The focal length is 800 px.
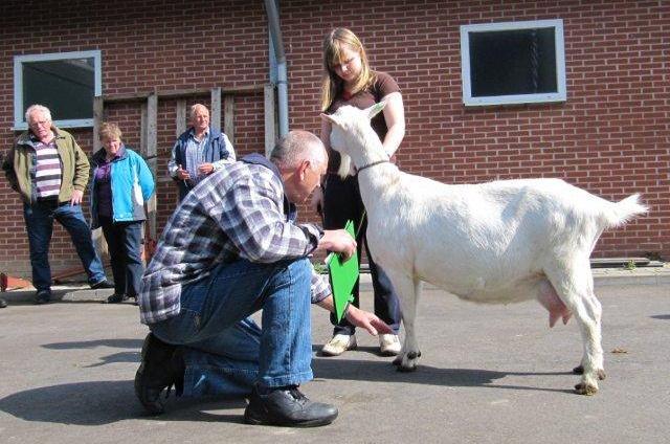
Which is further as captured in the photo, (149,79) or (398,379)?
(149,79)

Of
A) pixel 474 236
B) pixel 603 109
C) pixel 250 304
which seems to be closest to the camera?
pixel 250 304

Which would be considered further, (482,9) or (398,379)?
(482,9)

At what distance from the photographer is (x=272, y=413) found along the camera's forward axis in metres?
3.53

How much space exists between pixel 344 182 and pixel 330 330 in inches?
56.6

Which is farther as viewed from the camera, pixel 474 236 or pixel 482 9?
pixel 482 9

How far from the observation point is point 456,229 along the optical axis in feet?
14.3

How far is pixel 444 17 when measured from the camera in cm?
967

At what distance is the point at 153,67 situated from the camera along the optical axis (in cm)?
1020

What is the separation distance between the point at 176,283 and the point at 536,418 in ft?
5.66

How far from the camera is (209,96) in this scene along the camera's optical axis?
394 inches

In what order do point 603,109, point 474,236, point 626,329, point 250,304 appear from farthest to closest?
point 603,109, point 626,329, point 474,236, point 250,304

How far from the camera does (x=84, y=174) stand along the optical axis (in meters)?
8.79

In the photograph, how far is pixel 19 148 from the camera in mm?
8555

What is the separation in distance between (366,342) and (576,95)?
5.21m

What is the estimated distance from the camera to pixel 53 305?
336 inches

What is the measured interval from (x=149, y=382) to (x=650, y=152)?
7.46 metres

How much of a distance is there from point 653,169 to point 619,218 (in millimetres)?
5776

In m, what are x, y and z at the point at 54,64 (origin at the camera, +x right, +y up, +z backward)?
(-3.69, 2.08, -10.54)

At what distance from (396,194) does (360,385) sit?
1107 millimetres

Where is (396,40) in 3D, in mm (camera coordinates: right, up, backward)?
(744, 2206, -9719)

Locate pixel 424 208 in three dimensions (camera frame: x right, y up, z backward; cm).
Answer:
(50, 7, -448)

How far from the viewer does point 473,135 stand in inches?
379
